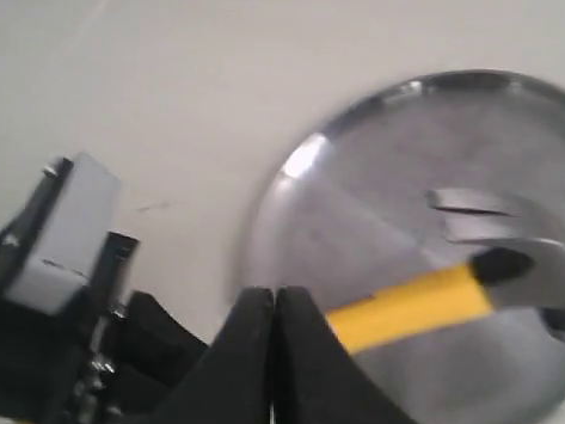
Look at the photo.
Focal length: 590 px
> What is the distance between the camera and the spot at pixel (62,22) in centimeters? Answer in JSON.
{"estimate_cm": 88.1}
> Work out how far the spot at pixel (191,251) is from the camera's viewpoint. (in centimeters) Answer in JSON.
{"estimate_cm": 50.6}
> Say the depth of the spot at pixel (90,62). (in centimeters) Answer in JSON.
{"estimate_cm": 77.0}
> Taking 30 centimeters as the threshold, is the spot at pixel (173,293) beyond it from the camera? Answer in JSON.
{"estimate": true}
> Checking: how far is the spot at pixel (43,376) from my camera right now in centimeters? Answer in JSON.
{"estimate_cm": 25.8}
> depth from camera for the spot at pixel (166,264)
(in centimeters) Answer in JSON.
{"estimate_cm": 51.5}
